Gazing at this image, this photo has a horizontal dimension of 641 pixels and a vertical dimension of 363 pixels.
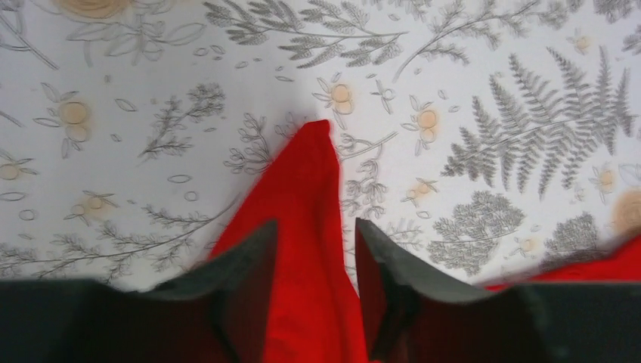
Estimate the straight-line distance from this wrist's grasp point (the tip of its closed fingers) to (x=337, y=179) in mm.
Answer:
48

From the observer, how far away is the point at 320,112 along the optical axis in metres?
0.185

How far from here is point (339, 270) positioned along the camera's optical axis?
0.643 feet

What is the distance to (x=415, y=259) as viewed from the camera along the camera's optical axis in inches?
3.66

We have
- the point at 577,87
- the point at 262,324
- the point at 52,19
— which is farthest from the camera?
the point at 577,87

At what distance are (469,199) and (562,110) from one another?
0.296 ft

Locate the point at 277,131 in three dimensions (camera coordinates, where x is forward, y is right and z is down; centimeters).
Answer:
(18.2, -2.5, -3.0)

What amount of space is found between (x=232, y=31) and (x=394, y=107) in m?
0.099

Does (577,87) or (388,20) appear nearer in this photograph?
(388,20)

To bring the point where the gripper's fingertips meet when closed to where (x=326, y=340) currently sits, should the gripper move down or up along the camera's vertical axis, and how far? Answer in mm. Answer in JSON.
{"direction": "down", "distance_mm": 79}

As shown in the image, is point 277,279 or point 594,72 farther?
point 594,72

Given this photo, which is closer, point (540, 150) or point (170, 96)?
point (170, 96)

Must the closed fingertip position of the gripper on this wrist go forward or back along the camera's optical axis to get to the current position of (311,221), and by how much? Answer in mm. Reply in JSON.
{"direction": "forward", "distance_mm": 42}

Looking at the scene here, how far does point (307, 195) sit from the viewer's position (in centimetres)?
18.8

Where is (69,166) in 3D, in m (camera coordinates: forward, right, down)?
(0.163, -0.128, -0.009)

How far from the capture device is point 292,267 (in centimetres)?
19.1

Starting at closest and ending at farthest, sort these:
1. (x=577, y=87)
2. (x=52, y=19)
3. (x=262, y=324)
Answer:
(x=262, y=324), (x=52, y=19), (x=577, y=87)

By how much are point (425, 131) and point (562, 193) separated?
0.120 metres

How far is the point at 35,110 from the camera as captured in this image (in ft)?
0.513

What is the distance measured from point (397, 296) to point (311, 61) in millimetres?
147

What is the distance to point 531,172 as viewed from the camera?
0.731 feet

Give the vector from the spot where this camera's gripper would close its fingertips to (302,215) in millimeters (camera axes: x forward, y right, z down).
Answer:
(40, -9, -1)

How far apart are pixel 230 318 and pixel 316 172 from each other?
12.4 cm

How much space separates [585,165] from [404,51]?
0.162m

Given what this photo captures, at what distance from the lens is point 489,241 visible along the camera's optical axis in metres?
0.224

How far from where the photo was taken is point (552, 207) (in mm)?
231

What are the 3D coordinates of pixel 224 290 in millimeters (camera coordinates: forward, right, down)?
(68, -21, 22)
